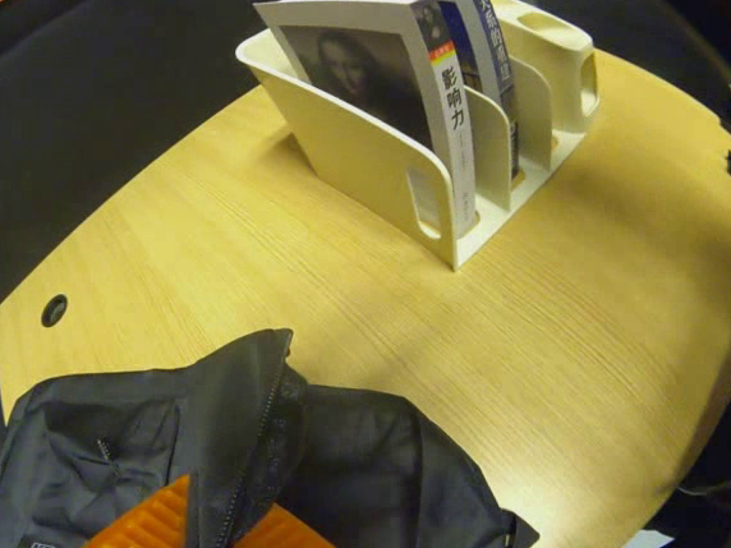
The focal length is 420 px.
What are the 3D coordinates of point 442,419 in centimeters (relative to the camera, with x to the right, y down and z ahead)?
(6.8, 12.2, 30.2)

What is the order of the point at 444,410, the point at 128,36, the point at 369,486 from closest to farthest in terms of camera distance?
the point at 369,486, the point at 444,410, the point at 128,36

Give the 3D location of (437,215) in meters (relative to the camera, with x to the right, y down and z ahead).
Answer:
(0.062, -0.054, 0.336)

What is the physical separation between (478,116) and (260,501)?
1.047ft

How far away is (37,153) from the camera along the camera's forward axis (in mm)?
403

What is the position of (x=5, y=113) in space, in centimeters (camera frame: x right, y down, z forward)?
(-41.0, -26.1, 33.0)

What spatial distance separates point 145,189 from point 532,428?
0.60 m

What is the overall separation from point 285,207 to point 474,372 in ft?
0.94

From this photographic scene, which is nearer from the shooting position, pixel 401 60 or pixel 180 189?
pixel 401 60

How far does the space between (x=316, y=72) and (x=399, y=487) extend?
1.180ft

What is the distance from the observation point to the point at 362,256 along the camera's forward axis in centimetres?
40.3

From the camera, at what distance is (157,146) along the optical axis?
558mm

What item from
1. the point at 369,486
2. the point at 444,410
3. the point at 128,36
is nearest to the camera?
the point at 369,486

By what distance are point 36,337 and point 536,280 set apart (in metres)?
0.63

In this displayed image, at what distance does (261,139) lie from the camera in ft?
1.78

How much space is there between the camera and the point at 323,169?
17.14 inches

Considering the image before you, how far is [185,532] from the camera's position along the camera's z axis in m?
0.08

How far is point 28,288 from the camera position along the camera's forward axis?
0.49m

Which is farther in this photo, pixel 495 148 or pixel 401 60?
pixel 495 148

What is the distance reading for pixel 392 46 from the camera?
0.752ft

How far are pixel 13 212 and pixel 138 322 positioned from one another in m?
0.30

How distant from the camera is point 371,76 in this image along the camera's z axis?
0.27m

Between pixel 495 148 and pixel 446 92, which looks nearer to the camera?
pixel 446 92
